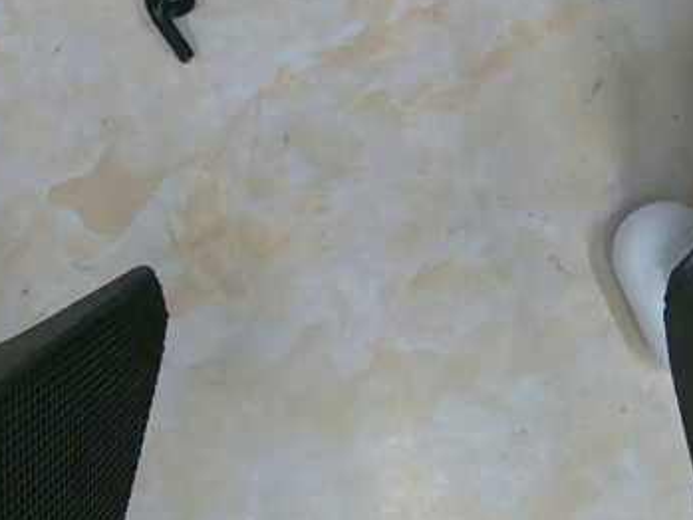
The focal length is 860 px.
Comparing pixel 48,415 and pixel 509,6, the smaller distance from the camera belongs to pixel 48,415.
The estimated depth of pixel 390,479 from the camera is 328mm.
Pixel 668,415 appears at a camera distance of 328mm.
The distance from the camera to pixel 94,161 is 325mm.
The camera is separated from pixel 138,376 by 140mm.
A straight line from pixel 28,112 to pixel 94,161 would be 31mm long.
